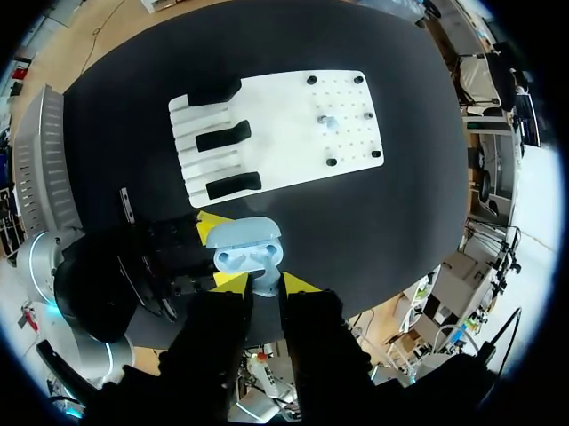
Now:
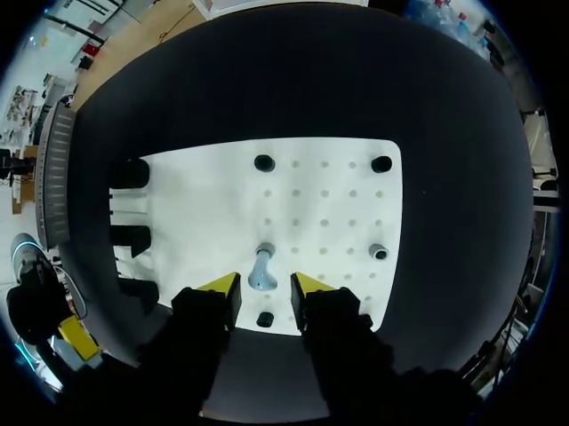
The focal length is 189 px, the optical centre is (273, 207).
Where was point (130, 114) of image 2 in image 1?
[178, 63]
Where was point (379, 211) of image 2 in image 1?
[362, 99]
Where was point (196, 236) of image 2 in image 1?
[279, 122]
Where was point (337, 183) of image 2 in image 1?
[342, 88]
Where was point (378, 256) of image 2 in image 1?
[368, 117]
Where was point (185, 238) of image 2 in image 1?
[270, 126]
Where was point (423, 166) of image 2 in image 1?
[375, 81]
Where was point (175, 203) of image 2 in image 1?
[258, 107]
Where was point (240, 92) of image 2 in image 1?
[283, 49]
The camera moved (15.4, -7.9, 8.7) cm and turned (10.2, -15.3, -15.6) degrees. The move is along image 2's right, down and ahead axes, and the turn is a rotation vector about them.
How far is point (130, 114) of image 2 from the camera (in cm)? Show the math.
In image 1: (178, 63)
Lens distortion: too large to triangulate
Depth ≈ 16.2 cm
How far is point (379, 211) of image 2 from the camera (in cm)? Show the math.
In image 1: (362, 99)
Lens distortion: too large to triangulate
Depth ≈ 11.5 cm
